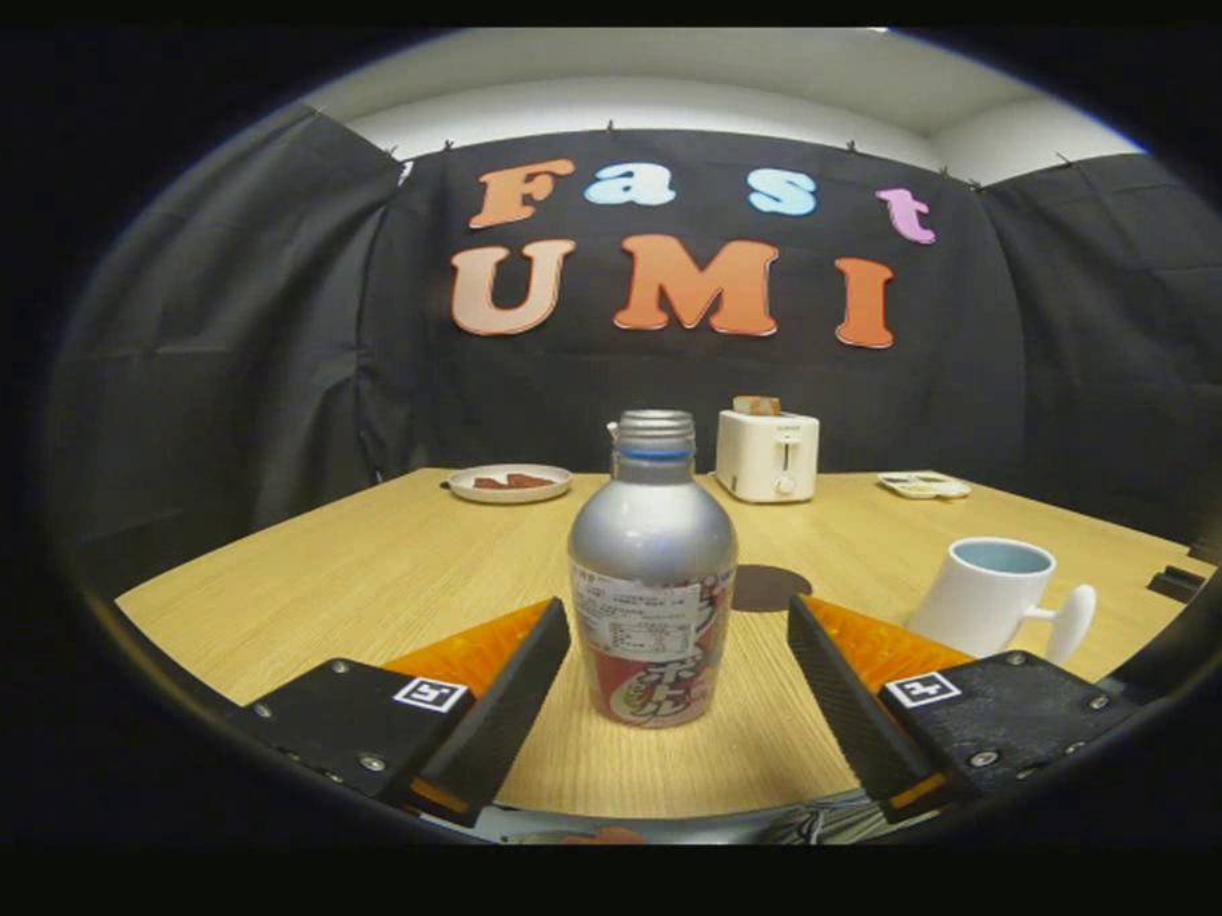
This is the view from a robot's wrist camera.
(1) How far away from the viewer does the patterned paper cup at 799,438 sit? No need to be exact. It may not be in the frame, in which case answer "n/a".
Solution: n/a
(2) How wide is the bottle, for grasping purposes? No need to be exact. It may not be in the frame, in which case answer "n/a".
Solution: 64 mm.
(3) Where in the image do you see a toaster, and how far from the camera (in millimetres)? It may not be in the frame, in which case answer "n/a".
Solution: 767,454, 603 mm
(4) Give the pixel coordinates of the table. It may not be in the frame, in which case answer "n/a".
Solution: 359,577
